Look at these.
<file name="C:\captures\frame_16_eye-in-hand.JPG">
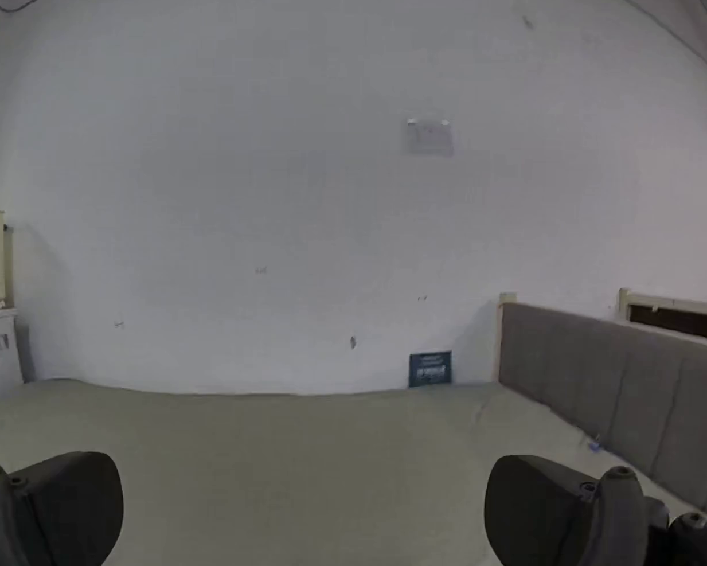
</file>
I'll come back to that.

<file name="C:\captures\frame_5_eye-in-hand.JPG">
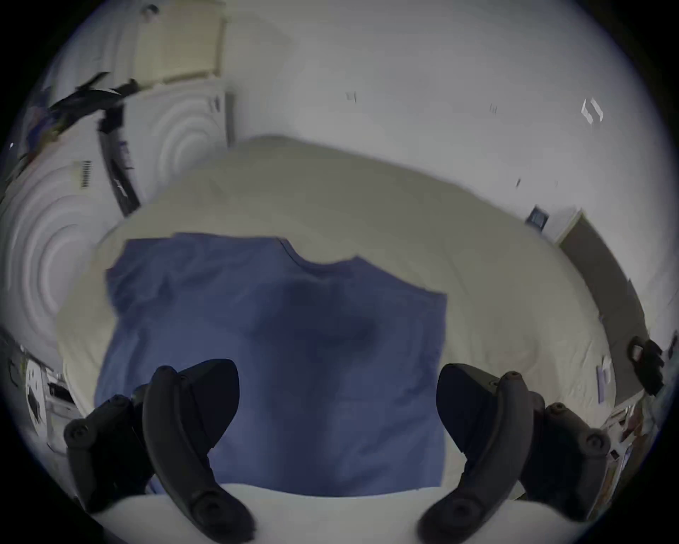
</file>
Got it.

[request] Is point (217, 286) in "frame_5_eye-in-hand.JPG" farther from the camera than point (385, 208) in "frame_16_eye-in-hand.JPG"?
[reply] no
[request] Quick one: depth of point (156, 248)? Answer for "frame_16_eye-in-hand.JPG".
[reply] 112.3 cm
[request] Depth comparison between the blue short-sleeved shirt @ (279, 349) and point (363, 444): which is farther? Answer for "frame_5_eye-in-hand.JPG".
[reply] the blue short-sleeved shirt @ (279, 349)
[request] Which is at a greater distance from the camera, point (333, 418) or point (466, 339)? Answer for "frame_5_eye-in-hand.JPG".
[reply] point (466, 339)
